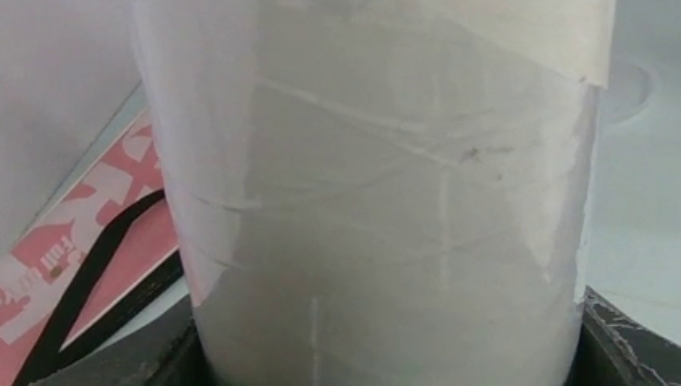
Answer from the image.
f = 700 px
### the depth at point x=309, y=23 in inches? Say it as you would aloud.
Three inches

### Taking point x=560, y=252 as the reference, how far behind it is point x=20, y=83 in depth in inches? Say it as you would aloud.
Twenty-five inches

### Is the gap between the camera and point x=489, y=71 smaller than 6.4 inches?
Yes

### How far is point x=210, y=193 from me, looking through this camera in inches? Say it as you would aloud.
Three inches

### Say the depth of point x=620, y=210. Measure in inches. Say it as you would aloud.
Seventeen inches

